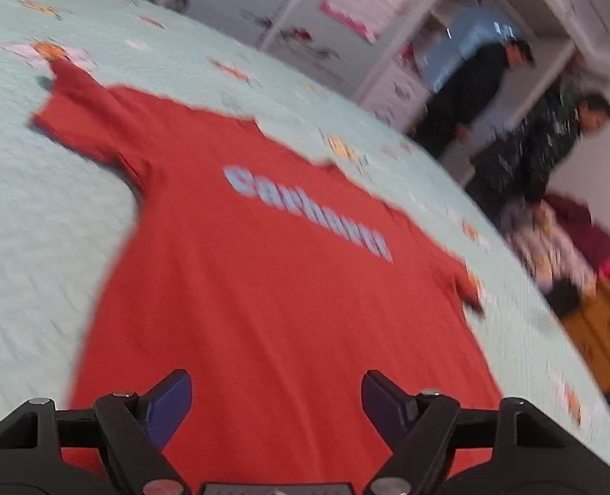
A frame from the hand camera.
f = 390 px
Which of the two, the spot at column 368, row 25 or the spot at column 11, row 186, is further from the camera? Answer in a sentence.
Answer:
Comparing the spot at column 368, row 25 with the spot at column 11, row 186, the object at greater depth is the spot at column 368, row 25.
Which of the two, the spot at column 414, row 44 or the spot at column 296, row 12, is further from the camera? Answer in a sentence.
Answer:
Comparing the spot at column 414, row 44 with the spot at column 296, row 12, the object at greater depth is the spot at column 414, row 44.
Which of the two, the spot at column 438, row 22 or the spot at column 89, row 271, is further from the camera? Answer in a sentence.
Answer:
Comparing the spot at column 438, row 22 with the spot at column 89, row 271, the object at greater depth is the spot at column 438, row 22.
